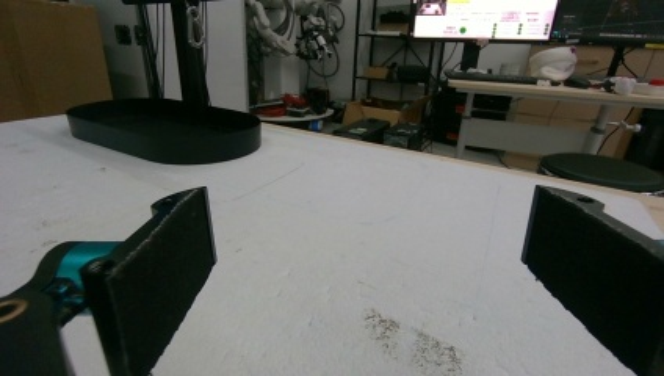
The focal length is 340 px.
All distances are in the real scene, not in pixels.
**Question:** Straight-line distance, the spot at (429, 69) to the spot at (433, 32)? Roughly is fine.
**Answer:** 126cm

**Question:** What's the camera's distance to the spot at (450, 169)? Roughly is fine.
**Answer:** 39cm

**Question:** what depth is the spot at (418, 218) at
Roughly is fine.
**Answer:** 28cm

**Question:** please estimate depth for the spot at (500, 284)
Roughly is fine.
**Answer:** 21cm

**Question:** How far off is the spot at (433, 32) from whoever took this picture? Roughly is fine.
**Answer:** 157cm

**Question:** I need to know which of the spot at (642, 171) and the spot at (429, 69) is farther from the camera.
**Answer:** The spot at (429, 69)

